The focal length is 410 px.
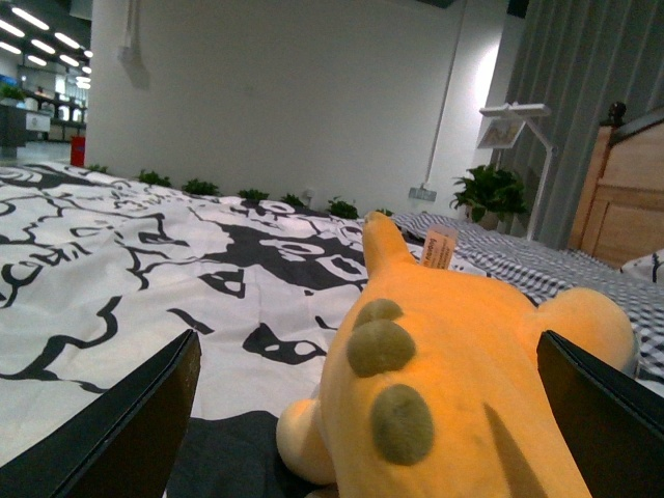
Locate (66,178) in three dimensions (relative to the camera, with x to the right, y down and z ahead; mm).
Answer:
(-719, -201, 1108)

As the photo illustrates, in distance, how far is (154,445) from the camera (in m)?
0.08

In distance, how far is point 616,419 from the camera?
77mm

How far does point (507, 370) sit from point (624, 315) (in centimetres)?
8.9

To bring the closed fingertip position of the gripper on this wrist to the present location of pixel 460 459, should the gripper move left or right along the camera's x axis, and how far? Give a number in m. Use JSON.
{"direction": "right", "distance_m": 0.024}

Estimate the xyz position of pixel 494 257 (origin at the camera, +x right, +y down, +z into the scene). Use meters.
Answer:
(0.359, 0.011, 0.912)

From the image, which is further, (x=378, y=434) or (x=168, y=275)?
(x=168, y=275)

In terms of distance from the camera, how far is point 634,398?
0.08 meters

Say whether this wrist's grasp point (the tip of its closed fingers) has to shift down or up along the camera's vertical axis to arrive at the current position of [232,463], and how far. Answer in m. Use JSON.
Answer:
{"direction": "down", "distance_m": 0.089}

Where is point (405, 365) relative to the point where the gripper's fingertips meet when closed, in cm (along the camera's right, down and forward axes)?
(1.4, 1.1, 2.3)

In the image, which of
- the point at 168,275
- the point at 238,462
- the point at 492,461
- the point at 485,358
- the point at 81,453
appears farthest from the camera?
the point at 168,275

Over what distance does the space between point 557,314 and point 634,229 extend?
166.6 cm

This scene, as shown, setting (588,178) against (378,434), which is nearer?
(378,434)

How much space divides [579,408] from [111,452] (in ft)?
0.30

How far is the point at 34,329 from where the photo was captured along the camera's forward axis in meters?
0.32

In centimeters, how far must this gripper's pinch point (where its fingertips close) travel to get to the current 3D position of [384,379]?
2.5

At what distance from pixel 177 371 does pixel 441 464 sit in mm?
67

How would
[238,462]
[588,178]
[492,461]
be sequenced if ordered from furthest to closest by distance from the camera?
1. [588,178]
2. [238,462]
3. [492,461]

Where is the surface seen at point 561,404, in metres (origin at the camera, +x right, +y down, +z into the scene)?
(0.052, 0.034, 0.093)

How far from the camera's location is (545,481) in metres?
0.11

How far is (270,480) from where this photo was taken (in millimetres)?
210

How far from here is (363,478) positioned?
112 millimetres

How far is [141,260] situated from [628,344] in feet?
1.69

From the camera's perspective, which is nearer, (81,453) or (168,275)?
(81,453)

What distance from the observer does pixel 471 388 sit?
0.12m

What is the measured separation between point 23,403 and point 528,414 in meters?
0.26

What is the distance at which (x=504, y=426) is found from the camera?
0.374ft
